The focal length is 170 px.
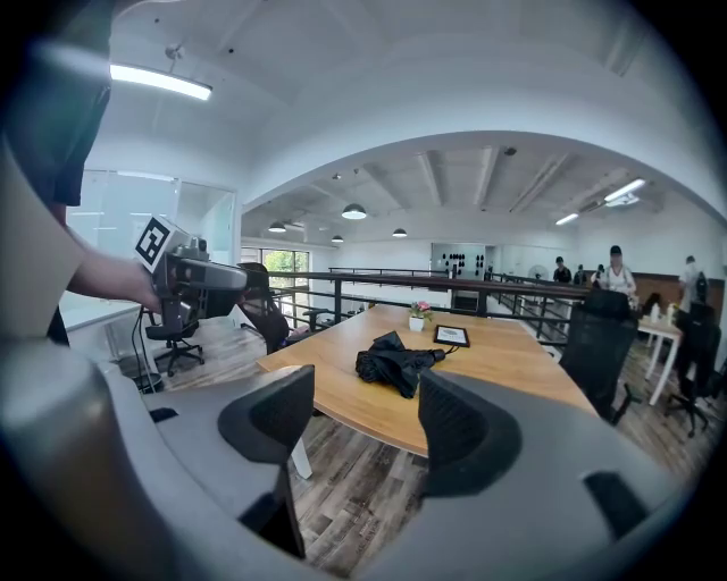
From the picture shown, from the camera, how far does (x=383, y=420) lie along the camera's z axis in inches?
11.95

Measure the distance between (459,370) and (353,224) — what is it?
6.298m

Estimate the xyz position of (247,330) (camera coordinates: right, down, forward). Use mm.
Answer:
(-2102, 784, 2600)

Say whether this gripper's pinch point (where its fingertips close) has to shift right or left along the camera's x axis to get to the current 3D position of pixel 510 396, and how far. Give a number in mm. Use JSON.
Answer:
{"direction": "right", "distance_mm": 64}

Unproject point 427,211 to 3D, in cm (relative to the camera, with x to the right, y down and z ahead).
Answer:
(212.6, -261.9, 555.3)

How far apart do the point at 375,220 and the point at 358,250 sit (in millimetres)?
1268

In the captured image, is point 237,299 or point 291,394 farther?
point 237,299

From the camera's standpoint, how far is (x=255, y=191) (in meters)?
2.243

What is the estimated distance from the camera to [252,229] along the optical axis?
14.784 ft

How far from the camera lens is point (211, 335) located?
2203 mm

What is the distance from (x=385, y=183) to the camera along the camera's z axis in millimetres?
4310

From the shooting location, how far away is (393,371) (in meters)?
0.398

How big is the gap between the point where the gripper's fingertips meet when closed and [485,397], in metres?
0.077

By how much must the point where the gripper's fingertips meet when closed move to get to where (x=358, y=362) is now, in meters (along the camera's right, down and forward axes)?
(-0.017, 0.164, 0.356)

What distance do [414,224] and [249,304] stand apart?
5.817m

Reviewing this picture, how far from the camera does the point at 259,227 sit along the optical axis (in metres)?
4.676

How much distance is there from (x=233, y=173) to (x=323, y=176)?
179.5cm

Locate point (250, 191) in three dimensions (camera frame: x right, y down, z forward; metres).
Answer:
(-1.943, -1.588, 2.321)

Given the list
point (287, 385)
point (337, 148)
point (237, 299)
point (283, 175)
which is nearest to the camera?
point (287, 385)

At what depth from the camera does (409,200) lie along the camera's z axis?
5.271 m

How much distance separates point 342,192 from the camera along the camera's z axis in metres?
4.615

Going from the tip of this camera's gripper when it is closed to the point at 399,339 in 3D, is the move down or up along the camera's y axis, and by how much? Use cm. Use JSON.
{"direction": "down", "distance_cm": 10.8}

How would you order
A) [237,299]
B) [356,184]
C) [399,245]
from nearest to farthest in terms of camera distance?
[237,299]
[356,184]
[399,245]

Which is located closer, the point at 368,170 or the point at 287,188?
the point at 287,188

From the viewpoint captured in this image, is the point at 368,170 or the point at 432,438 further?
the point at 368,170

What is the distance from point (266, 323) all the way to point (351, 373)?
95.2cm

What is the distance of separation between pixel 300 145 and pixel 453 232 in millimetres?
5217
